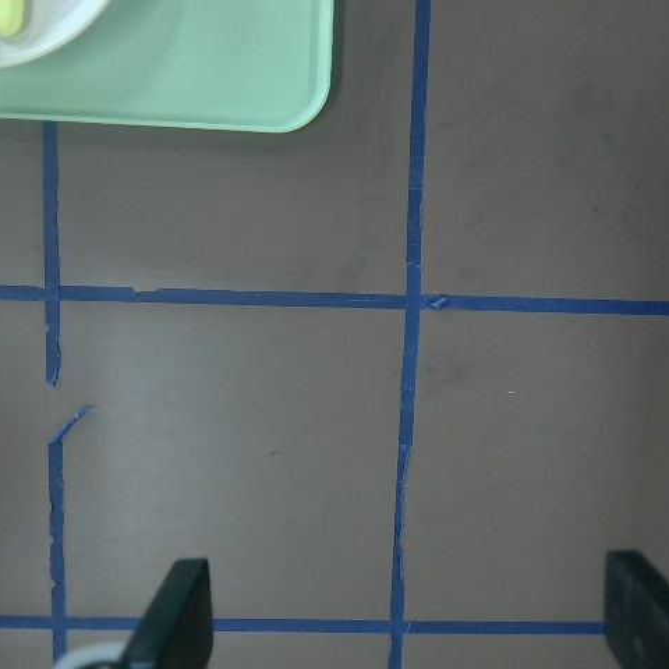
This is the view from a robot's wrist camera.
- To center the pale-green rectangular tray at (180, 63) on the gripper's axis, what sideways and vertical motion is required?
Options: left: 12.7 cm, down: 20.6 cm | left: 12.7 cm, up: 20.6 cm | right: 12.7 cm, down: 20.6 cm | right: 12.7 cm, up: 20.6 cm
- left: 12.7 cm, up: 20.6 cm
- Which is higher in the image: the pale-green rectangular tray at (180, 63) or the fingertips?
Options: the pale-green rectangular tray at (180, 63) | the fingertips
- the pale-green rectangular tray at (180, 63)
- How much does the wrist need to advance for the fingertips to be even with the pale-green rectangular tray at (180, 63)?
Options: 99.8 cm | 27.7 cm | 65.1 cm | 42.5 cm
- 27.7 cm
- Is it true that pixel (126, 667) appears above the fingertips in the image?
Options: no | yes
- no
